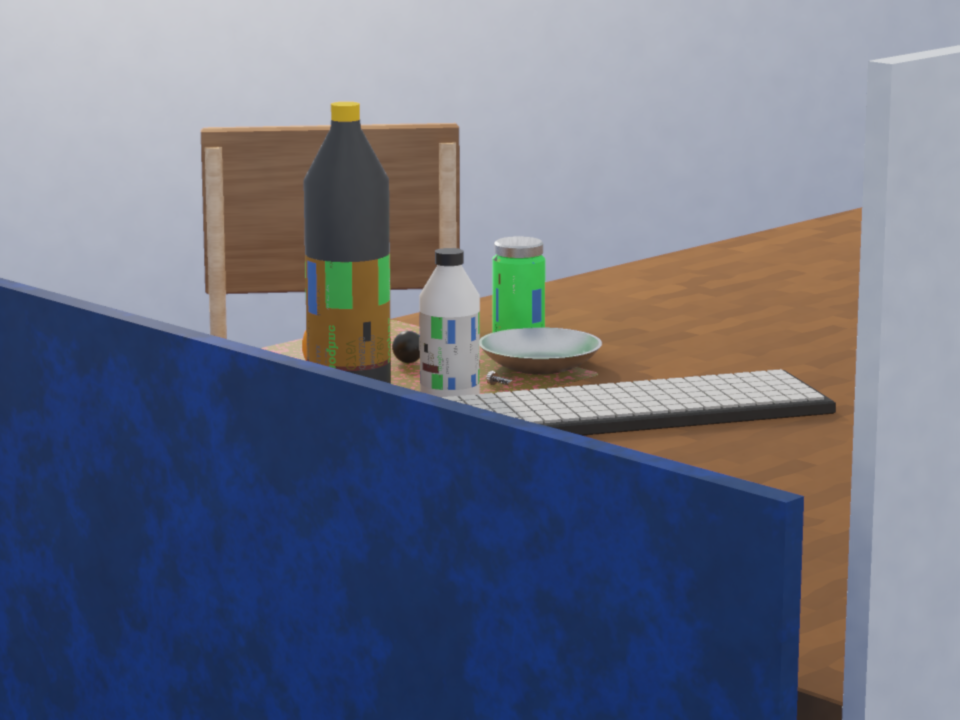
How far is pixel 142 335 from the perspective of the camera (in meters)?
2.215

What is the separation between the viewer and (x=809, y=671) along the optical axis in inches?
76.30

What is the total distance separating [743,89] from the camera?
5.612 meters

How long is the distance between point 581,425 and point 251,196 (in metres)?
1.703

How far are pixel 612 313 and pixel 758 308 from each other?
0.585ft

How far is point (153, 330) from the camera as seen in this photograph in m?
2.203

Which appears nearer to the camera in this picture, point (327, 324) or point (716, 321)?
point (327, 324)

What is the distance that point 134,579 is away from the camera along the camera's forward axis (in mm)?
2291

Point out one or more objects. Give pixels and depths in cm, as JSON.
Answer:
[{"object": "ball", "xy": [407, 346], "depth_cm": 279.2}, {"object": "bowl", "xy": [540, 349], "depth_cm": 283.9}]

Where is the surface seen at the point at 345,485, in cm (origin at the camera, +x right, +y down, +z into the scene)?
(-10.9, 10.1, 205.9)

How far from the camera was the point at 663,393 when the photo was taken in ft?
8.631

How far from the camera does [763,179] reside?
566.9 centimetres

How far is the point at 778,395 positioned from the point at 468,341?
32.5cm

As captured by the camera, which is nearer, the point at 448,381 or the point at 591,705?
the point at 591,705

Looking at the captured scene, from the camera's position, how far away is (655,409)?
2573 mm

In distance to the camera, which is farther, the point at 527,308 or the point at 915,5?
the point at 915,5

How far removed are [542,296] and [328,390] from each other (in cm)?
87.1

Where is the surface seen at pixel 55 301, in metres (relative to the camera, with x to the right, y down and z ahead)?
(-0.383, -0.053, 2.298)
